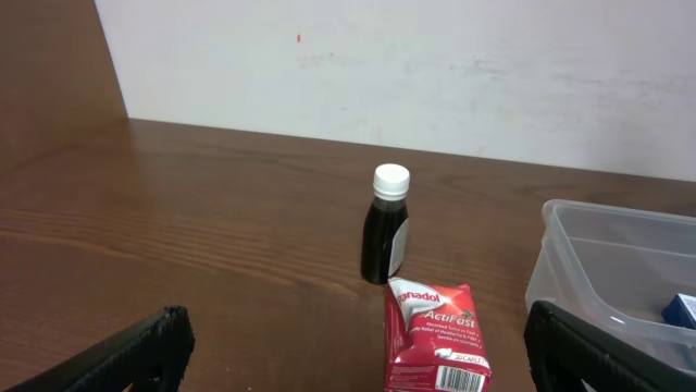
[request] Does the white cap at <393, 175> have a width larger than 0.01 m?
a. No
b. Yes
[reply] b
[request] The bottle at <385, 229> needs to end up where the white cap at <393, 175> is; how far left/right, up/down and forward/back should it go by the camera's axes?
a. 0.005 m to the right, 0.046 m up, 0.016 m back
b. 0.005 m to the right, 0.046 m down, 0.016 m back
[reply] a
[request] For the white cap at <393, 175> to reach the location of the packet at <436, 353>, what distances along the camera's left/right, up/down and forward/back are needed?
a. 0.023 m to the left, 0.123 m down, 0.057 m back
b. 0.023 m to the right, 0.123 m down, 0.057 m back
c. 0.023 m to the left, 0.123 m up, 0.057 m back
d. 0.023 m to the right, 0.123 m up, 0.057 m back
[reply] b
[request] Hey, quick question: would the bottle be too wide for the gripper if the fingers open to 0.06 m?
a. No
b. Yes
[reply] a
